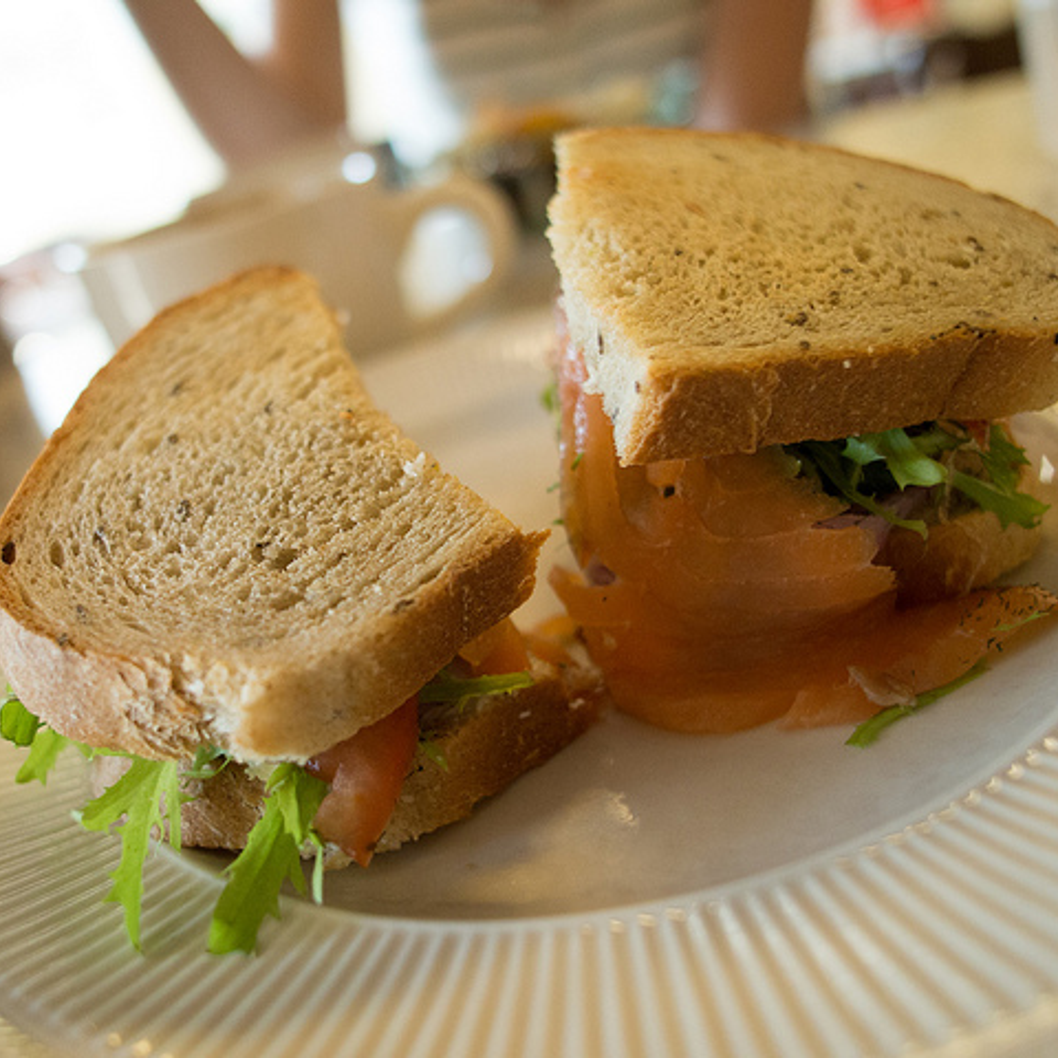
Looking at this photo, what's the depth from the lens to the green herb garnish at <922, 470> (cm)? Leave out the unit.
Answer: 20.6
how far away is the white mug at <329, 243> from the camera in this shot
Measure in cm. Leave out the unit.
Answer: 36.9
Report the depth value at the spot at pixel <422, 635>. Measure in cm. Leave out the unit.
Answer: 18.7
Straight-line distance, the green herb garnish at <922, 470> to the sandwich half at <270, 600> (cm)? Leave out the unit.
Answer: 11.3
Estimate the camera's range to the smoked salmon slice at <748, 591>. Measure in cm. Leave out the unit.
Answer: 21.4
